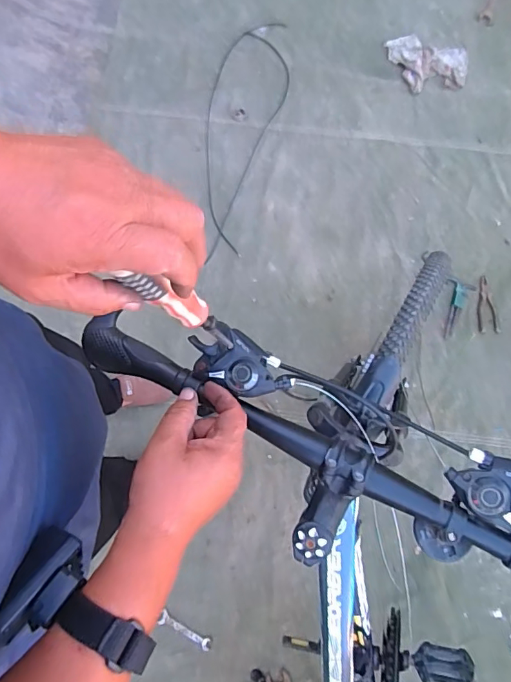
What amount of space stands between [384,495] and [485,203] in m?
1.172

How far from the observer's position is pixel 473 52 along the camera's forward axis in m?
1.404

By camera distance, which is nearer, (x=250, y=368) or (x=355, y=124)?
(x=250, y=368)

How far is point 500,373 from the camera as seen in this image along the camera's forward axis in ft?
4.074

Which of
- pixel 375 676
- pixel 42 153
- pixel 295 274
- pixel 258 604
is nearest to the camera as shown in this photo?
pixel 42 153

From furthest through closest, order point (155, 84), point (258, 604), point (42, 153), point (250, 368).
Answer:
point (155, 84) → point (258, 604) → point (250, 368) → point (42, 153)

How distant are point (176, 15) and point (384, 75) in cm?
70.2

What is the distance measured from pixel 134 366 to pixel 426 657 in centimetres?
63.0

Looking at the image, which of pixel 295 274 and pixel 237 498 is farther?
pixel 295 274

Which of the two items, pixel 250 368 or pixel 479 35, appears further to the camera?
pixel 479 35

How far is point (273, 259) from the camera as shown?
4.357 ft

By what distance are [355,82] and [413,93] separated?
0.177m

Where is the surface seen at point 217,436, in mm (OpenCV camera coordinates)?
(-31, 77, 369)

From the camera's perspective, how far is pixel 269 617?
1.093 m

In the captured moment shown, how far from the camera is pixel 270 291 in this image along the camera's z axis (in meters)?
1.318

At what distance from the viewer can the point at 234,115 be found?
1.418m

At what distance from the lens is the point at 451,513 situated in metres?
0.379

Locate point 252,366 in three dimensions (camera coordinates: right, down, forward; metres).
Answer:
(-0.003, 0.024, 0.431)

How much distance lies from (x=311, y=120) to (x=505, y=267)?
70.0 cm

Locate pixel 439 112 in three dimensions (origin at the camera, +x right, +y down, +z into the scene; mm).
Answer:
(547, -680, 1370)

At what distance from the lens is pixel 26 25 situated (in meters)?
1.573

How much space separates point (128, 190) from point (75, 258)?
0.153 feet

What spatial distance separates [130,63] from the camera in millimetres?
1477
